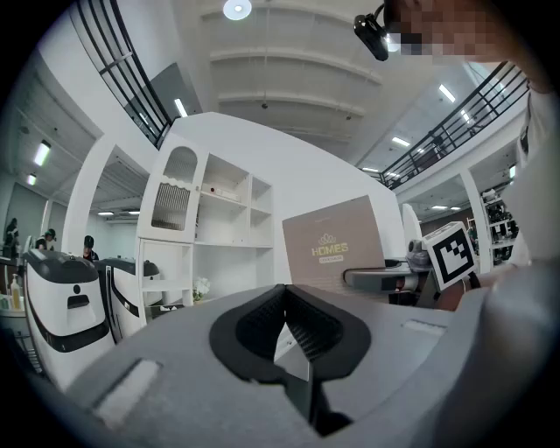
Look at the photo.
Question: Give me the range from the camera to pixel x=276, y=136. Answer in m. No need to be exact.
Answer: It's roughly 1.79 meters from the lens.

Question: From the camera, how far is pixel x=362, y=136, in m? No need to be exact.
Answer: Somewhere near 4.19 meters.

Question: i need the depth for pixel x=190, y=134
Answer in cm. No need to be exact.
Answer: I'd say 153 centimeters.

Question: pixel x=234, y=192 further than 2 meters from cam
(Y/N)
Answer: N.

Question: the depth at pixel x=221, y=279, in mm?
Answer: About 1223 millimeters.

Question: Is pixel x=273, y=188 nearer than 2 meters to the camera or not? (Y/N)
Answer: Y.

